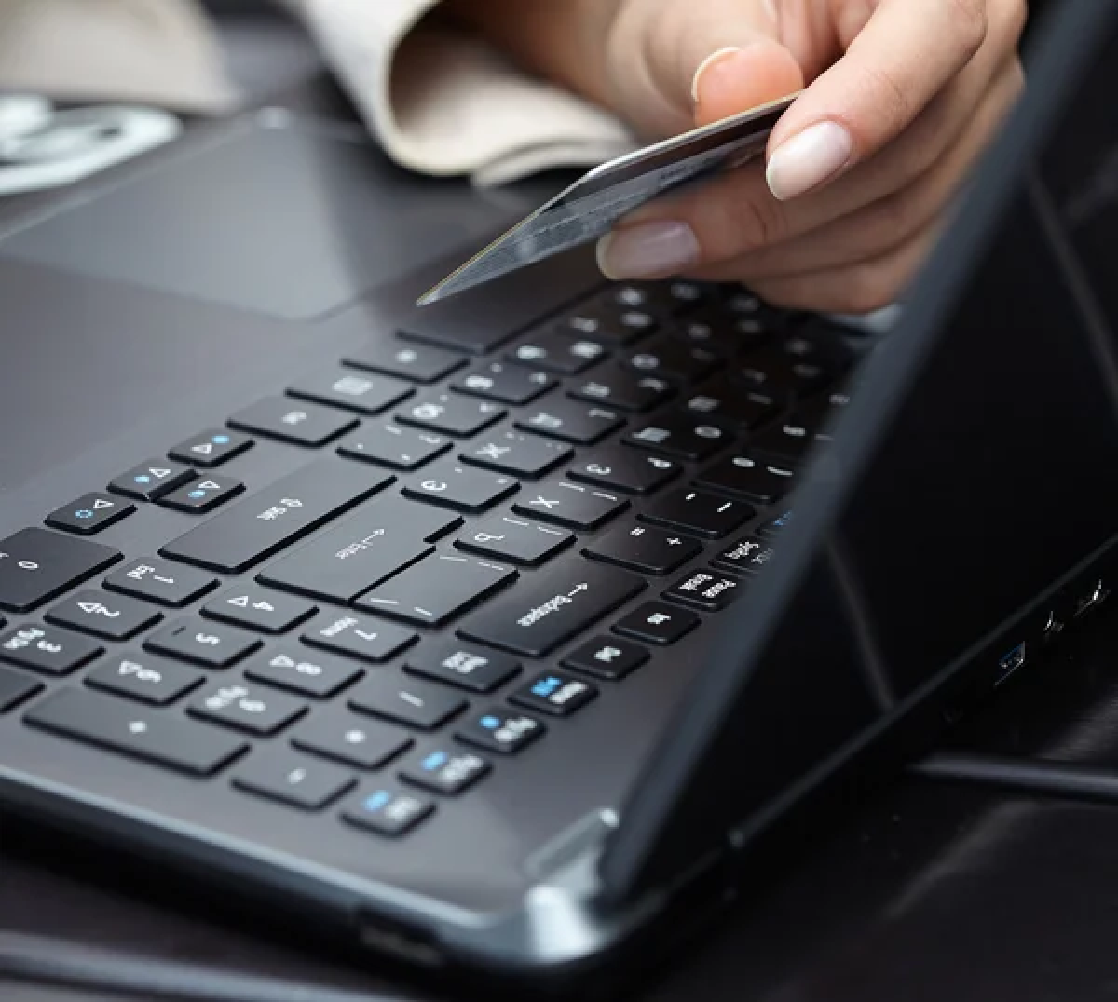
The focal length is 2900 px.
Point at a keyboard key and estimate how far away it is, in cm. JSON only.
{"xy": [276, 516], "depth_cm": 52.9}
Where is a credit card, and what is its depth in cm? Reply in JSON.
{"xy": [617, 196], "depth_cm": 51.8}
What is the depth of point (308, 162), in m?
0.73
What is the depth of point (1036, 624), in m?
0.49
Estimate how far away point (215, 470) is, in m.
0.55
